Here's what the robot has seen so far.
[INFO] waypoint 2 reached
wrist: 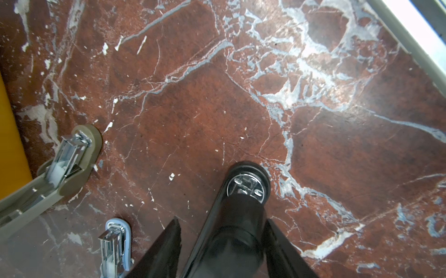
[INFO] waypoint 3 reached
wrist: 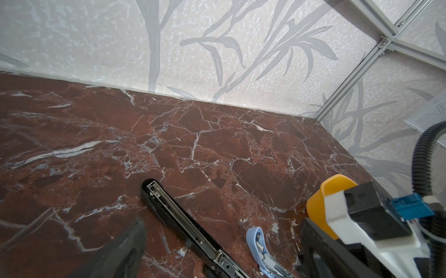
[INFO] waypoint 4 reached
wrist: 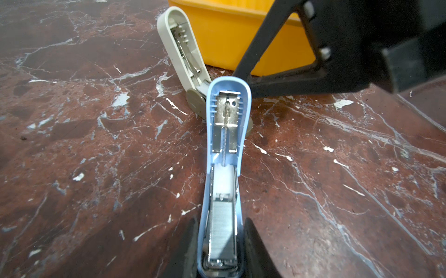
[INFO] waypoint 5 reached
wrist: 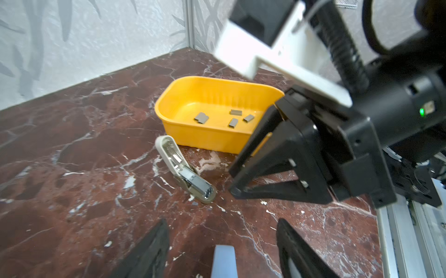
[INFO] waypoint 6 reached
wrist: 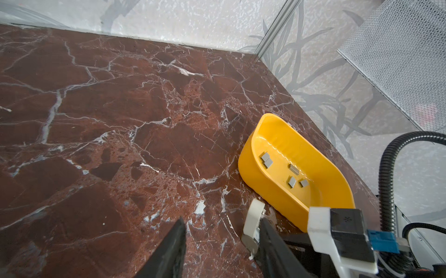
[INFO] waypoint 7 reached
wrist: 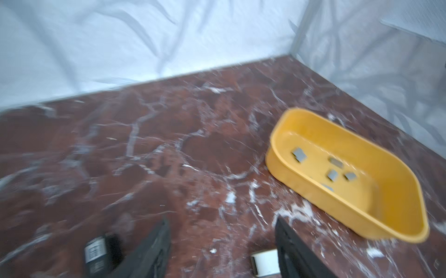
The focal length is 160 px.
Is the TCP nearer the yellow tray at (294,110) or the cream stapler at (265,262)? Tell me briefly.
My pick is the cream stapler.
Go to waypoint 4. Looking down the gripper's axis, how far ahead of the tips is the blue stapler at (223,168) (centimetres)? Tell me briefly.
2.4 cm from the fingertips.
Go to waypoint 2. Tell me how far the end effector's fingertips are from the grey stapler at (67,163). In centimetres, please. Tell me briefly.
Close to 15.0 cm.
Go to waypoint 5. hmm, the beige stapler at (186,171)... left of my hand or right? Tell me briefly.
Left, that's it.
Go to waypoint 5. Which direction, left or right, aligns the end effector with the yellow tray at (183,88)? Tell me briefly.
Should be left.
